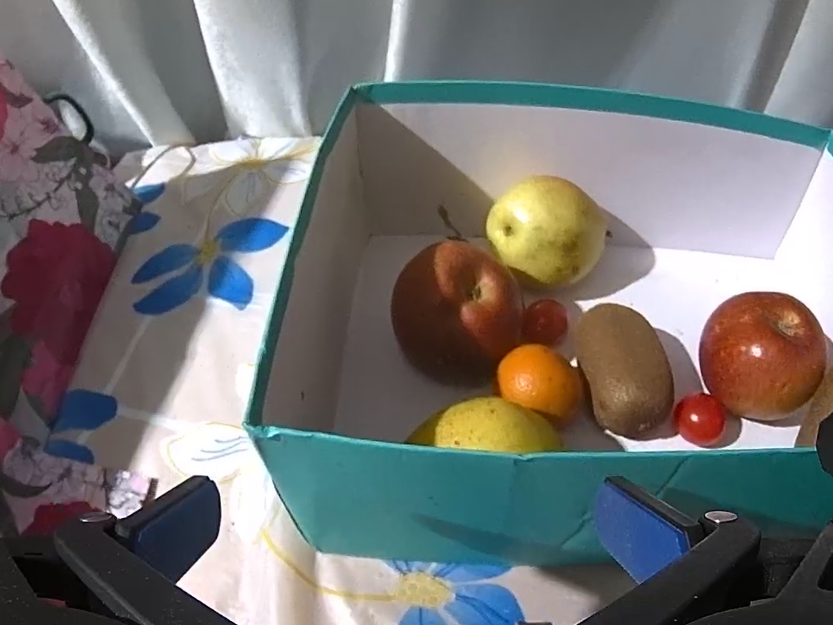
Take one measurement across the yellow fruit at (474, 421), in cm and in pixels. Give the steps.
Physical size ≈ 5.1 cm
Edges: (428, 418), (554, 428)
Size in the image = √((554 − 428)² + (428 − 418)²) = 126 px
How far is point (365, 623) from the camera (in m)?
0.225
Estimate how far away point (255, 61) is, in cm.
38.0
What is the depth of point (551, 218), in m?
0.291
